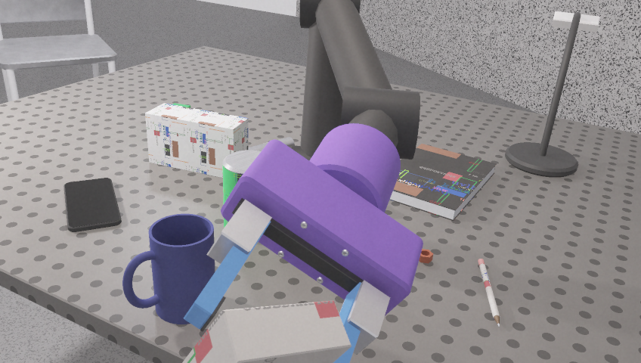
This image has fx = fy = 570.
**Question:** Is the pen located at (489, 291) nearer to the camera than the phone located at (91, 205), or the other way round?
A: the phone
B: the pen
**Answer:** B: the pen

**Question:** Is the mug located at (174, 265) nearer to the camera than the nut located at (425, 256), or the other way round?
A: the nut
B: the mug
**Answer:** B: the mug

**Question:** Is the point at (189, 343) nearer to the camera than the point at (237, 310), or the other way round?
A: the point at (237, 310)
B: the point at (189, 343)
**Answer:** A: the point at (237, 310)

**Question:** Is the point at (326, 281) nearer to the camera than the point at (503, 324), or the other way round?
A: the point at (326, 281)
B: the point at (503, 324)
**Answer:** A: the point at (326, 281)

**Question:** Is the point at (354, 220) nearer to the camera than the point at (181, 231), or the other way round?
A: the point at (181, 231)
B: the point at (354, 220)
**Answer:** B: the point at (354, 220)

**Question:** Camera-to-point at (243, 99) range?
A: 156 mm
B: 1356 mm
C: 660 mm
D: 321 mm
**Answer:** B: 1356 mm

